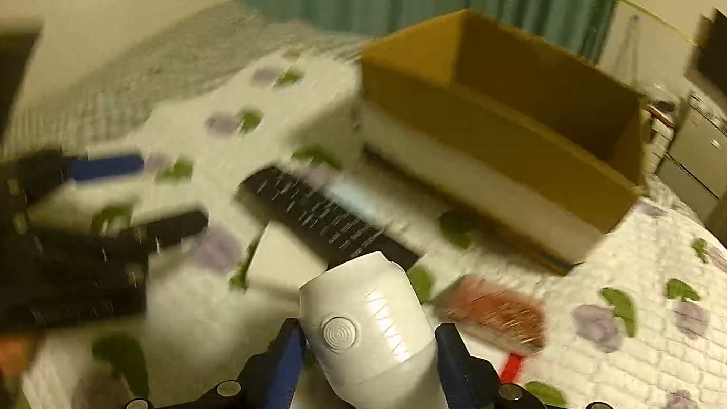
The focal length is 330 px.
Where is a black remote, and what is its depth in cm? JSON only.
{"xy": [334, 233], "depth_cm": 21.4}
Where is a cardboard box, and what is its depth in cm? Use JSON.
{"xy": [512, 124], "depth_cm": 16.8}
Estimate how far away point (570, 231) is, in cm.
19.0
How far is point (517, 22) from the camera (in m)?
1.528
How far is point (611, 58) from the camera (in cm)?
122.3
